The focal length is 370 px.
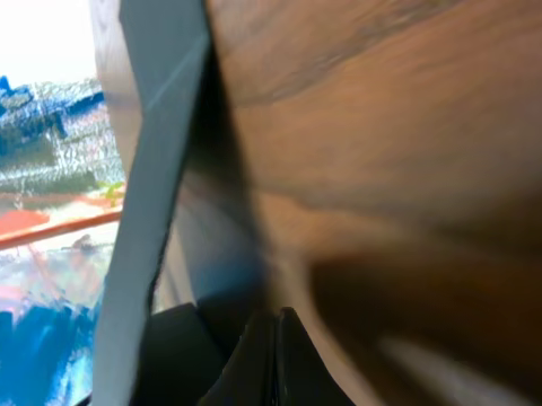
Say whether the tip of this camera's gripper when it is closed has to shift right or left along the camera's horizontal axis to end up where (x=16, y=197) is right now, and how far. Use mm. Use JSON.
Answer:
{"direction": "left", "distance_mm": 637}

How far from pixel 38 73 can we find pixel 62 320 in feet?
2.110

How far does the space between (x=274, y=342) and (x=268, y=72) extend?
61 millimetres

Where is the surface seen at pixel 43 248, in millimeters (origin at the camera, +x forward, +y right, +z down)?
(941, -589, 118)

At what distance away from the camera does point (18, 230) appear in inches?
36.05

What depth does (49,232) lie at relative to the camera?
0.944m

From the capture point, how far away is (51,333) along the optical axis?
96.4 centimetres

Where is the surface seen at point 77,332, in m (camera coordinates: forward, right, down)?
(0.989, -0.526, 0.352)

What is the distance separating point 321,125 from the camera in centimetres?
7.2

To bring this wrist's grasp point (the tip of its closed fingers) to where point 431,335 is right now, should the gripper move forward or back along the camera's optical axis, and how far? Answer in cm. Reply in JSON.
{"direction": "back", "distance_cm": 3.6}

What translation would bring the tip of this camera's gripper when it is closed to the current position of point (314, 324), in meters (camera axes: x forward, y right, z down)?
(0.007, 0.012, -0.001)

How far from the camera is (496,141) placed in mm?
39

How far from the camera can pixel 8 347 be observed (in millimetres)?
928

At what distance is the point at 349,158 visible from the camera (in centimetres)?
6.7

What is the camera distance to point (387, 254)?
0.064 metres

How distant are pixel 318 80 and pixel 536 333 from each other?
51 millimetres

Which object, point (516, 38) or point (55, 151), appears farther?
point (55, 151)

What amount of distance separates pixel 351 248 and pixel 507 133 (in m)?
0.041

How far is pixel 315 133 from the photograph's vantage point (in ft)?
0.247

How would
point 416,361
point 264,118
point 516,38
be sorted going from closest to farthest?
point 516,38 → point 416,361 → point 264,118

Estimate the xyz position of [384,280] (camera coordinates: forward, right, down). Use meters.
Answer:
(0.067, 0.021, 0.014)

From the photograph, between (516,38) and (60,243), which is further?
(60,243)

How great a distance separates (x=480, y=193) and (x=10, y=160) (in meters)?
1.089

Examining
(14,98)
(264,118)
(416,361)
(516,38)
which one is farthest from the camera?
(14,98)

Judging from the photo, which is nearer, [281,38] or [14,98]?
[281,38]

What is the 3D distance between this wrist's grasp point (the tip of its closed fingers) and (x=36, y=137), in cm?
102.9

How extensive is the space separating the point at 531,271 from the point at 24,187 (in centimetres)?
108.8
